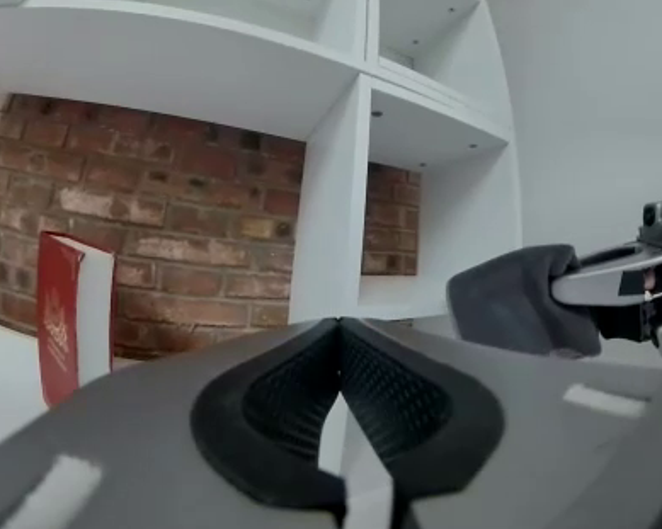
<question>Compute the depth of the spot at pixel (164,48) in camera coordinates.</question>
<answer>19.0 centimeters</answer>
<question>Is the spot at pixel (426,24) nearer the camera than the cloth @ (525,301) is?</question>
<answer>no</answer>
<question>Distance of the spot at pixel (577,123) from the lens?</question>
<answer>44.5 centimeters</answer>
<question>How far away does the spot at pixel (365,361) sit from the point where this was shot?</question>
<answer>10.1 centimeters</answer>
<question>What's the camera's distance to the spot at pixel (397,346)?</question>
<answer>8.9 centimeters</answer>
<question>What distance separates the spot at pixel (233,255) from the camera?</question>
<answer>49.8 centimeters</answer>
